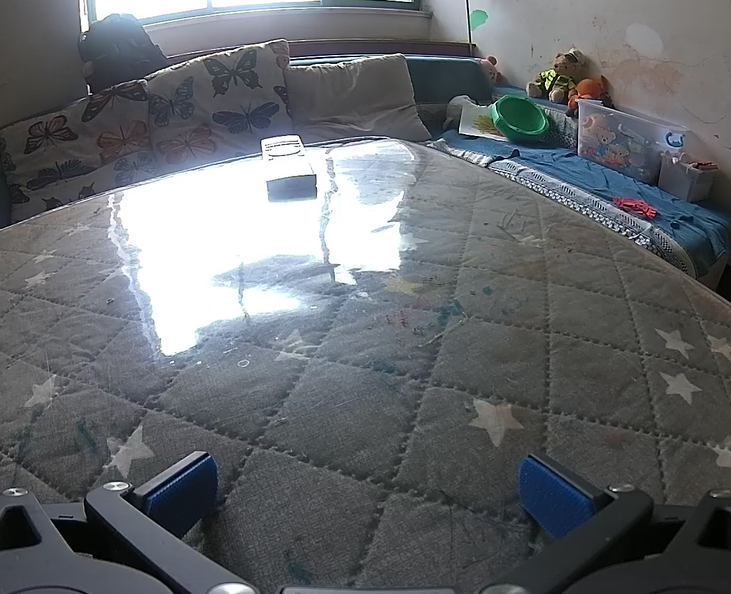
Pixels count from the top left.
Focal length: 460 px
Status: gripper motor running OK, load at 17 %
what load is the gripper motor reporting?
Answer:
17 %
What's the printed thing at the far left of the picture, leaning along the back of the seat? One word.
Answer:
cushion
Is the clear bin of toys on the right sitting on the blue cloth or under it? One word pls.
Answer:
on
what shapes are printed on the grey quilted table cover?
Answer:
pale stars
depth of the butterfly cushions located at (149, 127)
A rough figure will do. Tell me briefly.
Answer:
Its depth is about 151 centimetres.
